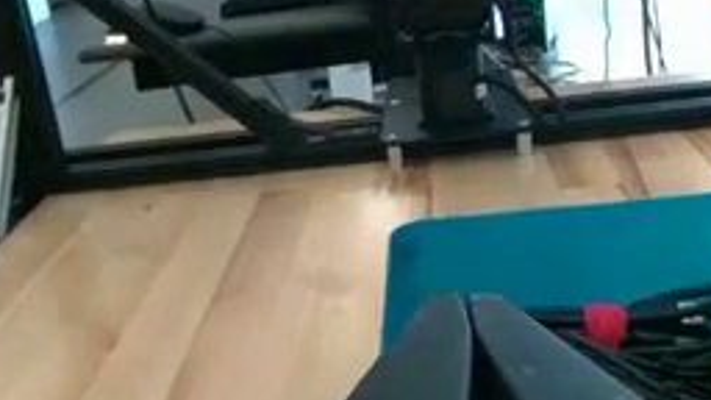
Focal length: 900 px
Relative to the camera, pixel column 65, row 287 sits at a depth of 23.8 in.
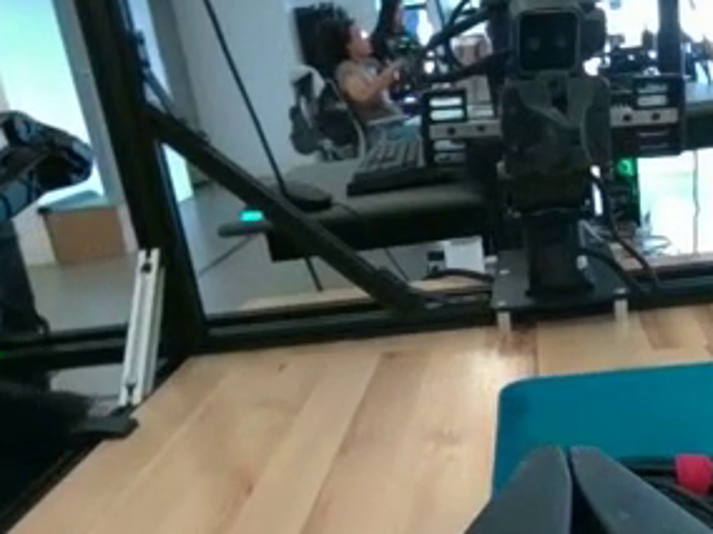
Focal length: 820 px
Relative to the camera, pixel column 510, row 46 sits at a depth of 22.8 in.
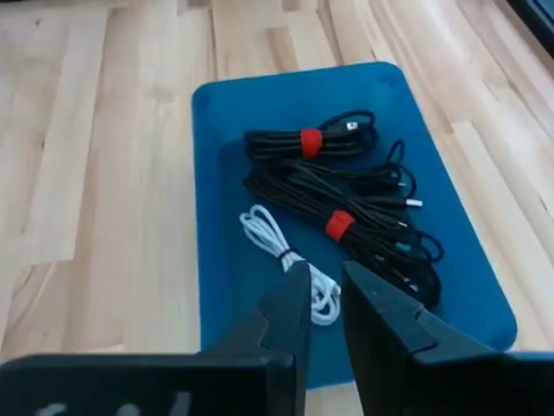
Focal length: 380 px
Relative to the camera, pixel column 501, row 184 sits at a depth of 13.3 in.
